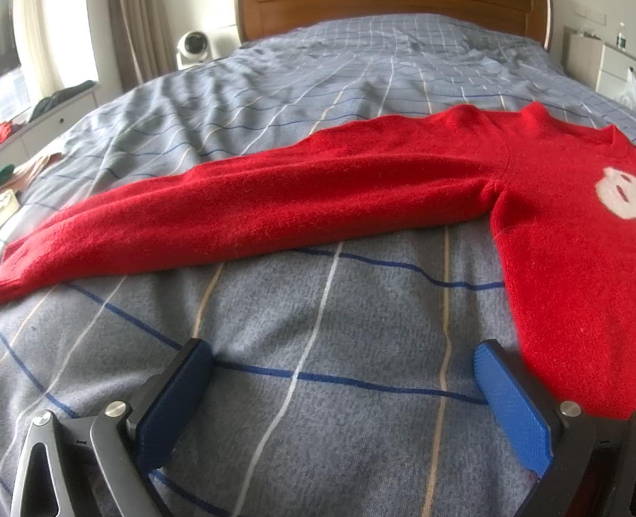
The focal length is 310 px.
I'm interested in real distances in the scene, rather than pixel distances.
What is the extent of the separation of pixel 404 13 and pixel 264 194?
4.662ft

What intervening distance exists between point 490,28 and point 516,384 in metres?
1.72

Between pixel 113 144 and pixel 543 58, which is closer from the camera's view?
pixel 113 144

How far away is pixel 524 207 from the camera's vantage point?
12.2 centimetres

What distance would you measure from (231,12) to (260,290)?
1982 mm

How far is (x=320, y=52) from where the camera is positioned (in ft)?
2.52

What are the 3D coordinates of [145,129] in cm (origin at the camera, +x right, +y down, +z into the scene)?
(-20.0, -14.5, 29.1)

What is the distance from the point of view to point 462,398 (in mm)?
72

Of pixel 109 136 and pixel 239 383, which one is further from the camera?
pixel 109 136

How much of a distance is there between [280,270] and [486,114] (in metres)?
0.25

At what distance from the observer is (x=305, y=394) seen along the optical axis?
3.08 inches

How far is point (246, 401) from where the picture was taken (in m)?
0.08

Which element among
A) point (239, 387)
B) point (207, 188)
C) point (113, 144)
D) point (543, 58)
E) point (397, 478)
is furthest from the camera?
point (543, 58)

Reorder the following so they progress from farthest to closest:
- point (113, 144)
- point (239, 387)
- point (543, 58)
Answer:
point (543, 58) > point (113, 144) > point (239, 387)

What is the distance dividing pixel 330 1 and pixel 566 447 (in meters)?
1.74

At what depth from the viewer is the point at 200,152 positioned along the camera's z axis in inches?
8.47

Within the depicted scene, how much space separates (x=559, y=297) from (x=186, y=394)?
0.417 feet

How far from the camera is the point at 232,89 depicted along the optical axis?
391 mm

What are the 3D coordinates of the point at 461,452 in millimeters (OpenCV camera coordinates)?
(35, 49, 60)

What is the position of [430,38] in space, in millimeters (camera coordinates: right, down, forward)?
(403, -823, 882)

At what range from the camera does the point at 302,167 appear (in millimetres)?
138

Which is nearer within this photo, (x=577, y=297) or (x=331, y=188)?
(x=577, y=297)

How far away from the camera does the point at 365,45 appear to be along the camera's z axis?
2.954 ft
